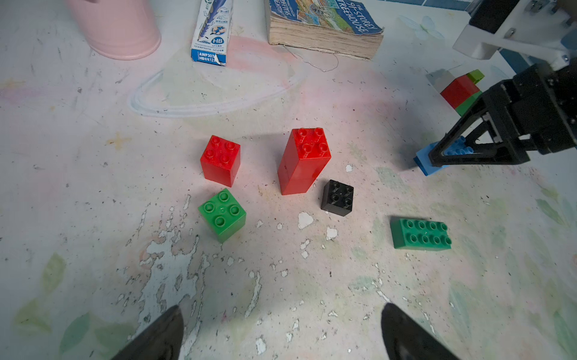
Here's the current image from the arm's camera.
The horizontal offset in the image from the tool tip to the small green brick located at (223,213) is 54 mm to the left.
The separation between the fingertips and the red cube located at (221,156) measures 149 mm.
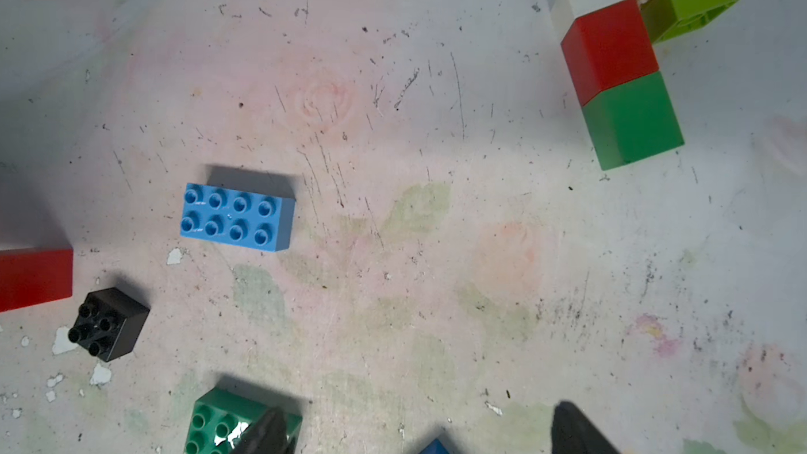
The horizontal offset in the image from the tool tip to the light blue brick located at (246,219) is 104 mm to the left.
